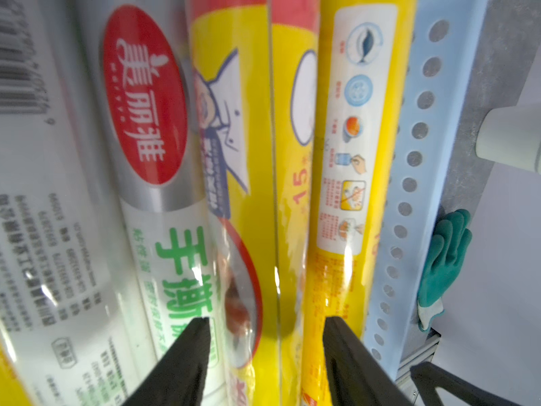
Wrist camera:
Suppose another picture is butted against this photo's right edge. Is the outermost yellow roll at (365, 43) nearer that shared border than the opposite edge?
yes
From the middle of the image, which direction, left or right, should a sideways sweep go so that it reaches the border having never met the outermost yellow roll at (365, 43)?
left
